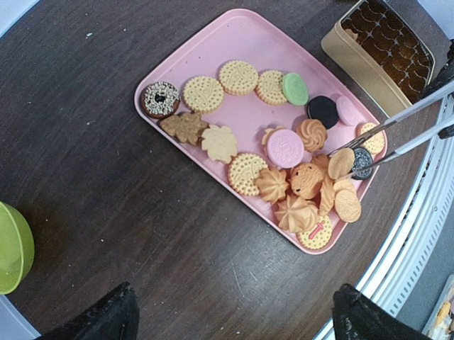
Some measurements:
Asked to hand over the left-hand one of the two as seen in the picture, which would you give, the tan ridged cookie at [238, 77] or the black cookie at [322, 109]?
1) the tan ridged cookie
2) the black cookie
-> 1) the tan ridged cookie
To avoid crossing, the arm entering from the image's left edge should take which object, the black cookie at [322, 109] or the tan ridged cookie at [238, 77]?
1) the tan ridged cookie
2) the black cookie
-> 1) the tan ridged cookie
